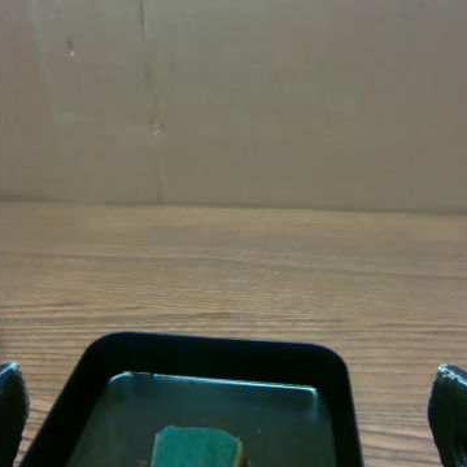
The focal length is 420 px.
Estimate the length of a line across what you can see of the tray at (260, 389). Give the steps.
Real size ≈ 18.7 cm
Edges: (57, 400), (352, 400)
Size in pixels = 352 - 57 = 295 px
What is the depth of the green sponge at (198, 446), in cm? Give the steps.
Real size ≈ 5.1 cm
Edges: (155, 446), (241, 446)
Size in pixels = 241 - 155 = 86 px
Distance from the camera = focal length × real size / size in pixels = 420 × 5.1 / 86 = 24.9 cm
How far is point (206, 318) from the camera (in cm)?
40.3
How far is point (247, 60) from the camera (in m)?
0.541
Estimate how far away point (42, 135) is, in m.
0.625
